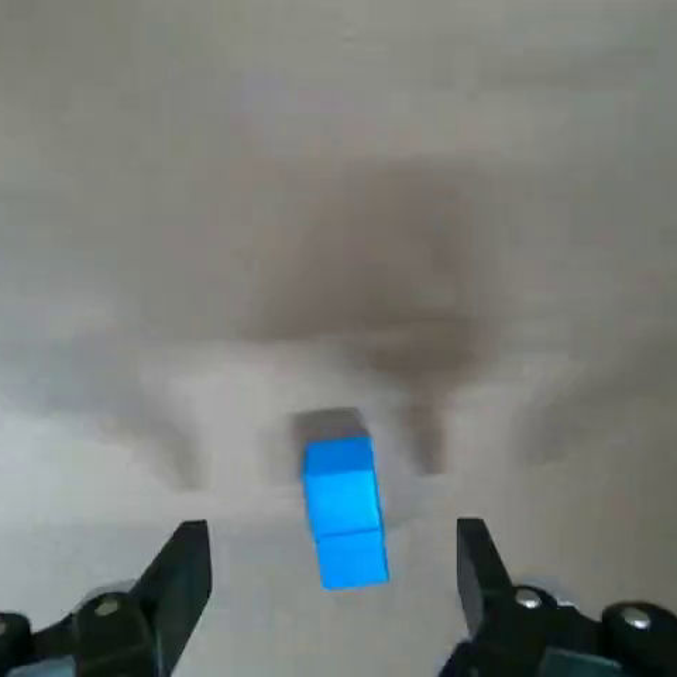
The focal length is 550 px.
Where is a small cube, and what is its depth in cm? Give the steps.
Position in the image: (351, 557)
Opposite edges: (318, 565), (385, 555)
Size in the image = sqrt((385 - 318)^2 + (565 - 555)^2) = 68 px
Physical size: about 1.9 cm
Depth = focal length * physical size / size in the image = 550 * 1.9 / 68 = 15.4 cm
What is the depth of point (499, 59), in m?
0.136
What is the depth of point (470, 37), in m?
0.134
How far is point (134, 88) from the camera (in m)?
0.133
